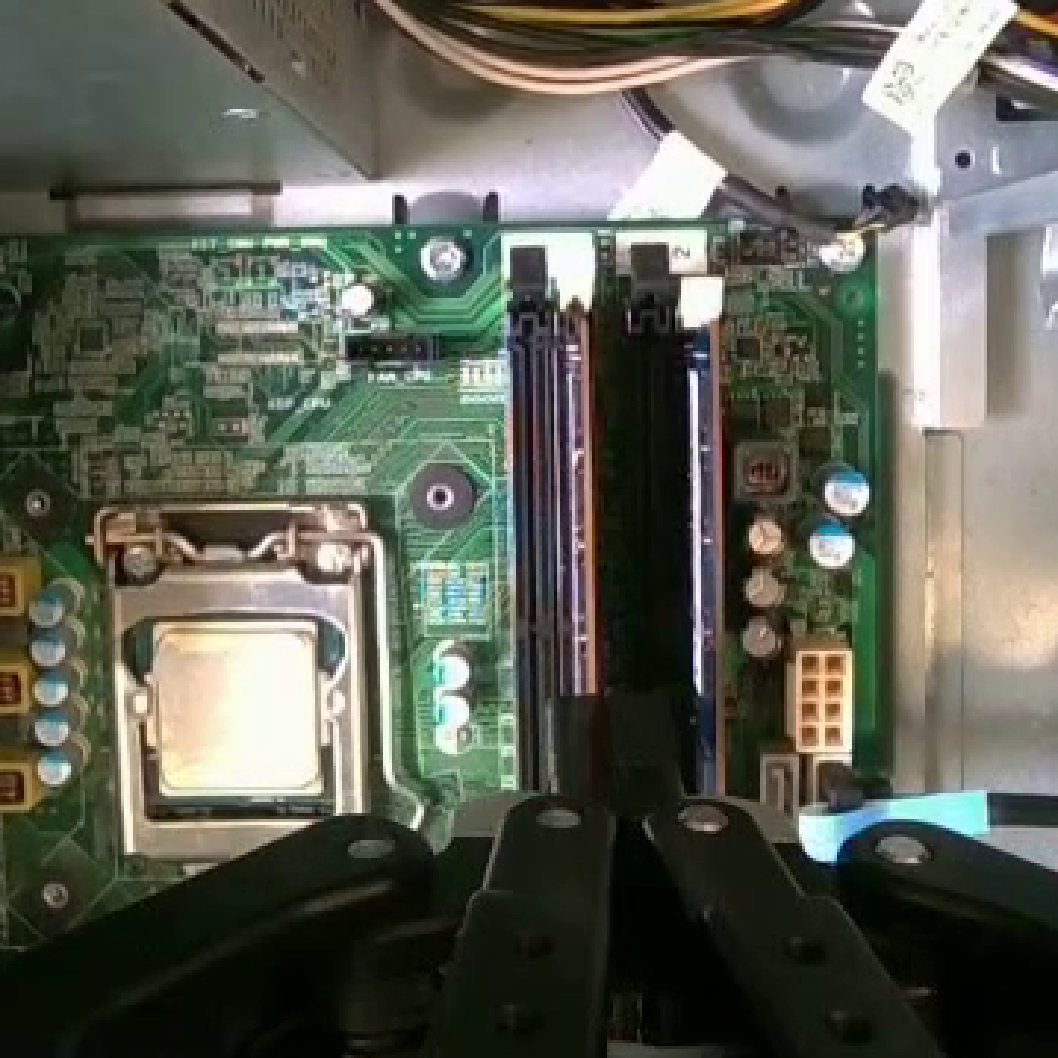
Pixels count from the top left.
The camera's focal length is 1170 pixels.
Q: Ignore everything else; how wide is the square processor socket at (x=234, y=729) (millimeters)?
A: 31 mm
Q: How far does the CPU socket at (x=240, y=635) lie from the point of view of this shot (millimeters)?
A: About 211 mm from the camera.
